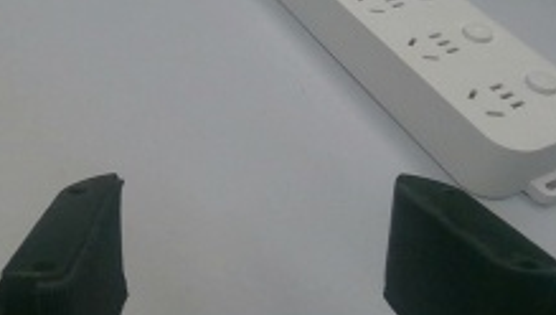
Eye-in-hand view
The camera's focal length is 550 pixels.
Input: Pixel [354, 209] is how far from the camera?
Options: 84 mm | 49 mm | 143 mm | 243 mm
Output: 243 mm
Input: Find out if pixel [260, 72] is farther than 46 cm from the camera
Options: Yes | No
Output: No
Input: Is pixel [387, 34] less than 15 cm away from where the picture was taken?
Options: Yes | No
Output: No
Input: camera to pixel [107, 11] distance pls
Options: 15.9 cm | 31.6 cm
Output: 31.6 cm
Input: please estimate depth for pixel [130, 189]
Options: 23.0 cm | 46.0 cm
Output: 23.0 cm
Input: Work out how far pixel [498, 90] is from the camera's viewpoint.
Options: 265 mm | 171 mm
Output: 265 mm
